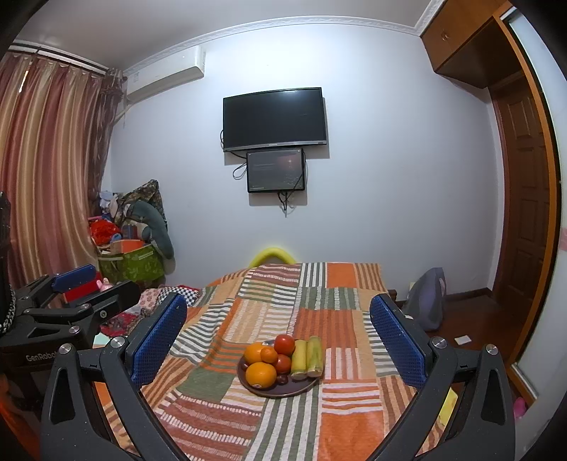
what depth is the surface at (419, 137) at Depth: 128.0 cm.
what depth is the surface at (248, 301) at Depth: 70.6 cm.
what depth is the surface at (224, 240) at Depth: 166.0 cm.
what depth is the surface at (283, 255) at Depth: 159.0 cm.
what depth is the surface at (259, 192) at Depth: 155.1 cm.
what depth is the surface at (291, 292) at Depth: 75.6 cm.
